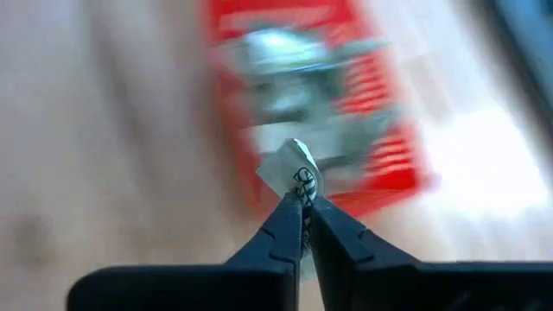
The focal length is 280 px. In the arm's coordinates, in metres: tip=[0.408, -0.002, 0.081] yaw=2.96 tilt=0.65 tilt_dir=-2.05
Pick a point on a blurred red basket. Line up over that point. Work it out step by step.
Blurred red basket: pixel (346, 104)
Going straight down, the gripper lands at: (267, 216)
Offset right in the picture ~ 0.047 m
Offset up in the picture ~ 0.074 m
Picture right, in the arm's axes = (cos(yaw), sin(yaw)) = (cos(2.96), sin(2.96)) = (-0.984, 0.181)
Picture up, in the arm's axes = (-sin(yaw), cos(yaw)) = (-0.181, -0.984)
Move = offset right * picture right + offset up * picture up = 0.047 * (-0.984, 0.181) + 0.074 * (-0.181, -0.984) = (-0.060, -0.064) m
New position = tip + move = (0.408, -0.002) + (-0.060, -0.064) = (0.348, -0.066) m
Length of the move = sqrt((-0.060)**2 + (-0.064)**2) = 0.088 m
Lined up to begin with (within 0.02 m)? 0.088 >= 0.02, so no
